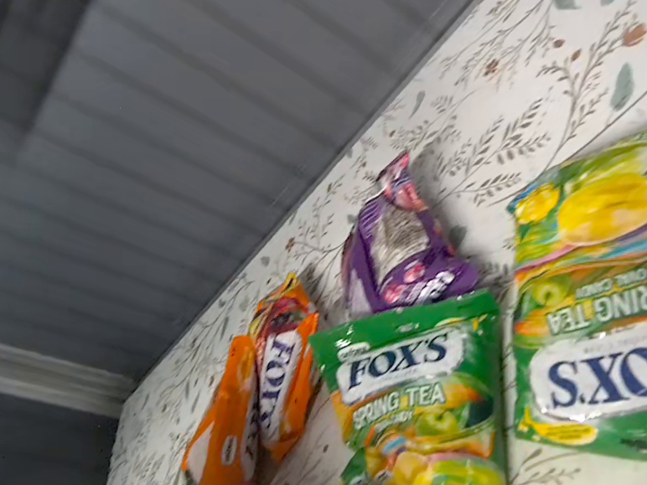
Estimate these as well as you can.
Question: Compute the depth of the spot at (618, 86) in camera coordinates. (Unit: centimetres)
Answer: 32.9 cm, roughly.

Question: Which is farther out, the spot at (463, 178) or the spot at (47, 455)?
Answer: It's the spot at (47, 455).

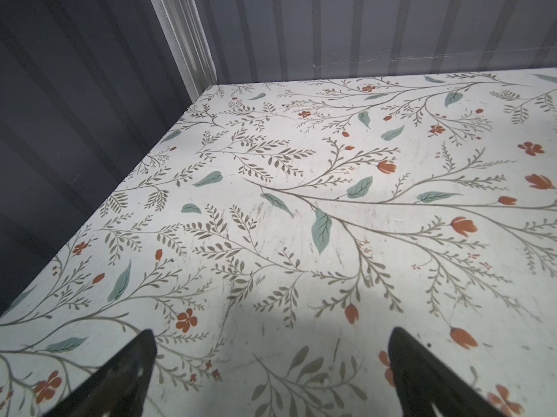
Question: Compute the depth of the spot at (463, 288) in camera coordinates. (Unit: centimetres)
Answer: 14.4 cm, roughly.

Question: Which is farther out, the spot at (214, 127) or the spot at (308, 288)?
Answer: It's the spot at (214, 127).

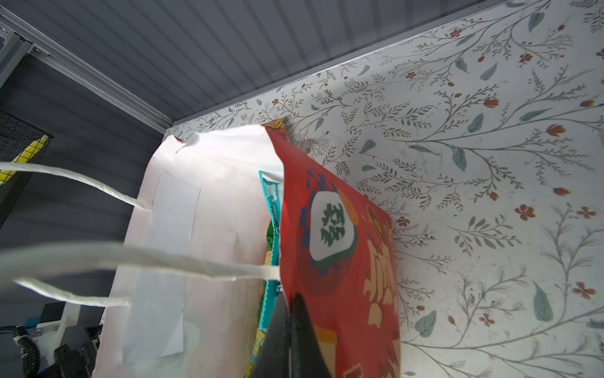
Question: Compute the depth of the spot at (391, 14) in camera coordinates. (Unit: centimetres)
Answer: 41.7 cm, roughly.

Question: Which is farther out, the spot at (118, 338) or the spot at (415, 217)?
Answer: It's the spot at (415, 217).

